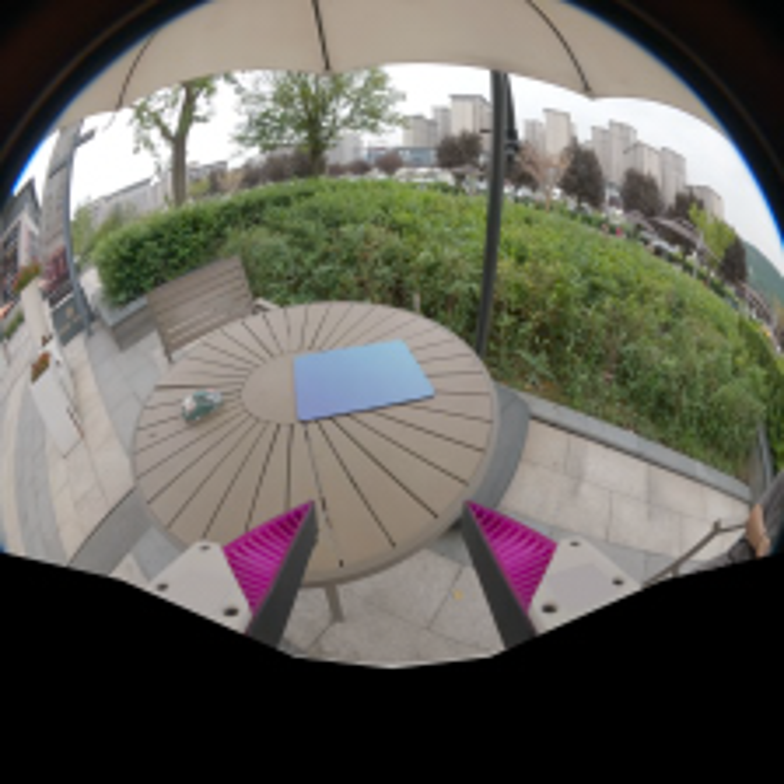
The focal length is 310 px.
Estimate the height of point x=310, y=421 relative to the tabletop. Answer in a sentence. It's 0.000 m up.
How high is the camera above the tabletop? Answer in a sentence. The camera is at 0.385 m.
